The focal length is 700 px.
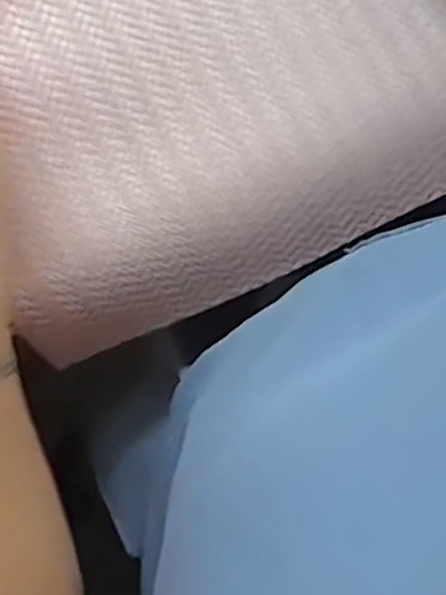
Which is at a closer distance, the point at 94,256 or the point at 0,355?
the point at 0,355

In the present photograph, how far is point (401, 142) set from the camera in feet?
1.28

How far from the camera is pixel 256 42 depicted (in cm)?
37.3

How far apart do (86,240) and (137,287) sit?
4.0 centimetres

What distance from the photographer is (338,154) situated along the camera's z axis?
1.265 ft

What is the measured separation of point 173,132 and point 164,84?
27 millimetres

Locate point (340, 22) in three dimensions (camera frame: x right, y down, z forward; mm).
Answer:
(66, -152, 374)

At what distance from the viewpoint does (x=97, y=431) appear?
56.0 centimetres

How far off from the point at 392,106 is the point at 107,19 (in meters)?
0.17

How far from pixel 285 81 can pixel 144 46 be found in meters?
0.08

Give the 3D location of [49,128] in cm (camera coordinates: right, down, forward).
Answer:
(-9.2, -8.9, 35.8)

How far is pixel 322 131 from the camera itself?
382 mm

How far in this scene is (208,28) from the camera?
14.55 inches

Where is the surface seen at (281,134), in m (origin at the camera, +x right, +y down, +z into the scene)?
(0.032, -0.090, 0.379)

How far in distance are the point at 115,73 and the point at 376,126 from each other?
0.15 metres

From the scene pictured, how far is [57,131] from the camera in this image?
0.36 meters

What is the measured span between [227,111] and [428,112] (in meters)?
0.11

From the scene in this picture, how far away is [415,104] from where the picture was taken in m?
0.39

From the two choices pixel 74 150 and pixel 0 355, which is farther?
pixel 74 150

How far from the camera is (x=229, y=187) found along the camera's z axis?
381 millimetres
